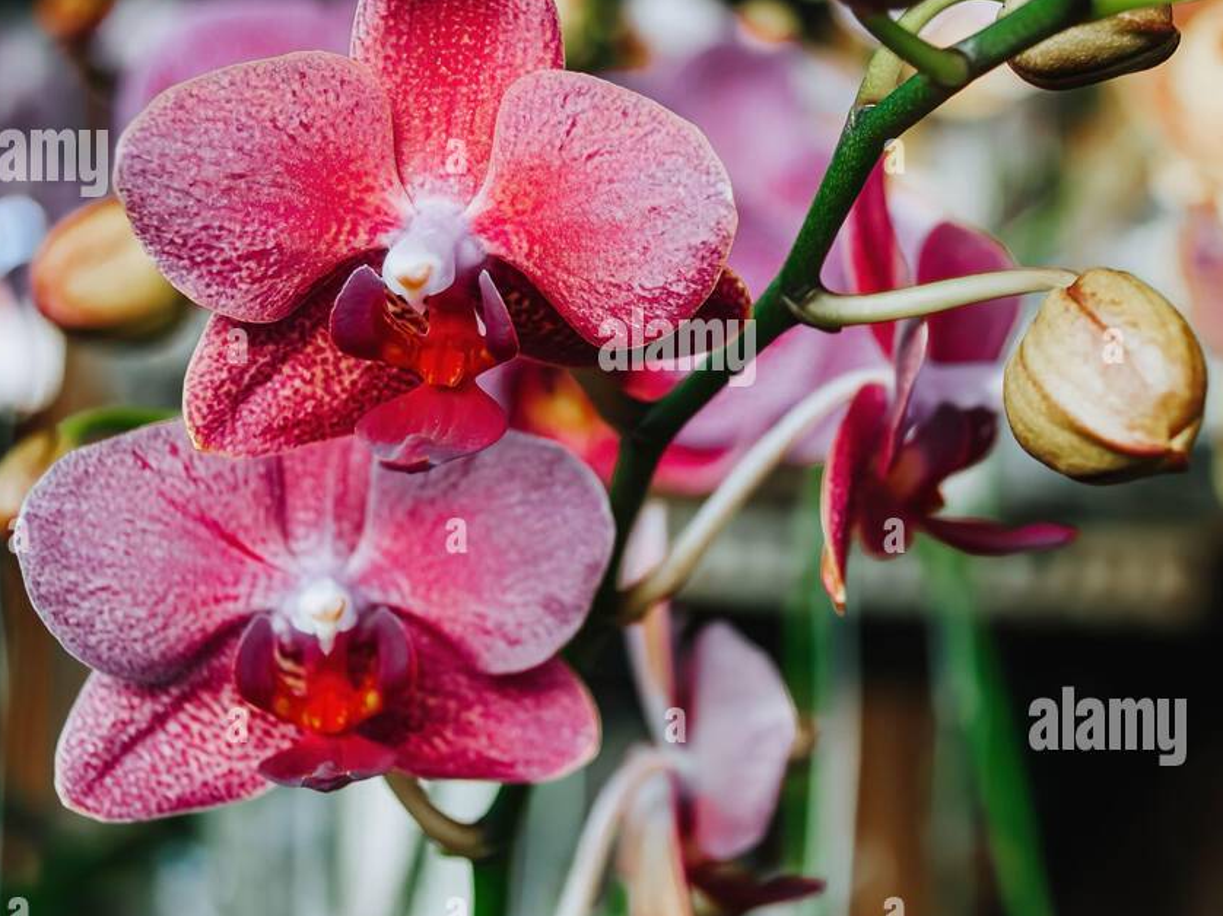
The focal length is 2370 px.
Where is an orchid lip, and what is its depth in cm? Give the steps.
Pixel: (324, 661)
Endpoints: (235, 667), (412, 655)
Size in pixels = √((412 - 235)² + (667 - 655)²) = 177 px
Actual size ≈ 2.0 cm
Distance = focal length × actual size / size in pixels = 2370 × 2.0 / 177 = 26.8 cm
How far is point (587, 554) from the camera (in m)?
0.271
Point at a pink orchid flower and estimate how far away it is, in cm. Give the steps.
Pixel: (418, 209)
Endpoints: (178, 289), (696, 130)
Size in pixels = √((696 - 178)² + (289 - 130)²) = 542 px
Actual size ≈ 5.8 cm
Distance = focal length × actual size / size in pixels = 2370 × 5.8 / 542 = 25.4 cm
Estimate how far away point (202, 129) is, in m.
0.245
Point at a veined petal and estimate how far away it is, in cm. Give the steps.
Pixel: (261, 181)
Endpoints: (140, 238), (387, 120)
Size in pixels = √((387 - 140)² + (238 - 120)²) = 274 px
Actual size ≈ 2.9 cm
Distance = focal length × actual size / size in pixels = 2370 × 2.9 / 274 = 25.1 cm
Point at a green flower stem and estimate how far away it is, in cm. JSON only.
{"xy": [769, 327], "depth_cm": 26.0}
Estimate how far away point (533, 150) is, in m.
0.253
